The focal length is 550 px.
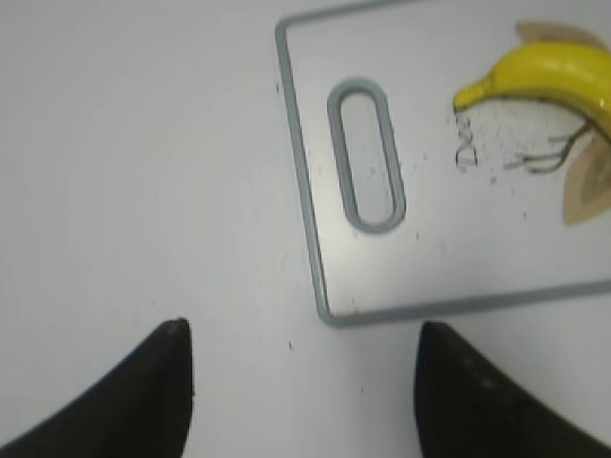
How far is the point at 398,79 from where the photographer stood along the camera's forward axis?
0.366 metres

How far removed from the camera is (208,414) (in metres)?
0.366

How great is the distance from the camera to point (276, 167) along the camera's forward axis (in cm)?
37.5

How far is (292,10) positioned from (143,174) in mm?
154

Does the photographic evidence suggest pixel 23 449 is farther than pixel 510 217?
No

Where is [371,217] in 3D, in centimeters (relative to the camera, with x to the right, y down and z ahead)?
(4.3, -0.7, 36.0)

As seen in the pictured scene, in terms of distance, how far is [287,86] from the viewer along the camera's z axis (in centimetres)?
37.7

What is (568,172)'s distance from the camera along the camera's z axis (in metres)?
0.347

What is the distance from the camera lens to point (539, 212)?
0.347m

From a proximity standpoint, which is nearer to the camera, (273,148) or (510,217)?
(510,217)

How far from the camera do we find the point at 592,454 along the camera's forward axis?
0.074 metres

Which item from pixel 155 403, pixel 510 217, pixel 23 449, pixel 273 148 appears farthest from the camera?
pixel 273 148

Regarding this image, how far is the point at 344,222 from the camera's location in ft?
1.186

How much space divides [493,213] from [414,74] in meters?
0.104

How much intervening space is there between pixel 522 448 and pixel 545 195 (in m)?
0.301

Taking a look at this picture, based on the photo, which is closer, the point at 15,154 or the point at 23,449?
the point at 23,449

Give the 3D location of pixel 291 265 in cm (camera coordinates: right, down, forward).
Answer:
(-0.9, 2.4, 36.8)

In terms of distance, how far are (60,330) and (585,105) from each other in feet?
1.203

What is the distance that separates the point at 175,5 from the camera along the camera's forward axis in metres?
0.396

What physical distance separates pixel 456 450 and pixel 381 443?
0.273 m

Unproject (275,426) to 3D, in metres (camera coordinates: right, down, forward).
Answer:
(-0.019, 0.127, 0.360)

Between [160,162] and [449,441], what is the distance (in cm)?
32.3

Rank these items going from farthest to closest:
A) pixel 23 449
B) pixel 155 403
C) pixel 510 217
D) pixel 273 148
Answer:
pixel 273 148 > pixel 510 217 > pixel 155 403 > pixel 23 449
